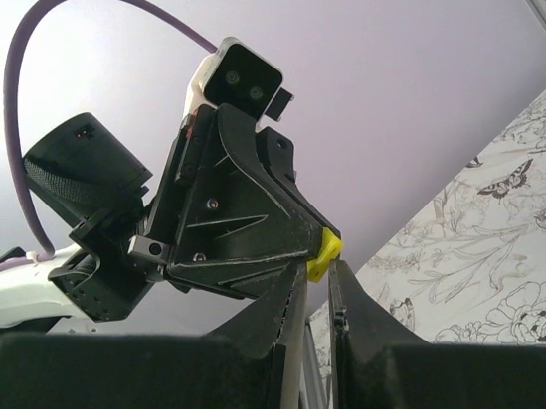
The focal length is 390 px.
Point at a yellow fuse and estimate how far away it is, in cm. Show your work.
Pixel: (332, 244)
Endpoints: (312, 281), (334, 235)
Size in pixels = √((334 − 312)² + (281 − 235)²) = 51 px
Real size ≈ 2.0 cm
Depth = focal length × real size ÷ size in pixels = 390 × 2.0 ÷ 51 = 15.3 cm
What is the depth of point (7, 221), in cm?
64.0
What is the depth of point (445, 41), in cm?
66.7
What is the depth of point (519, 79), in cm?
70.1
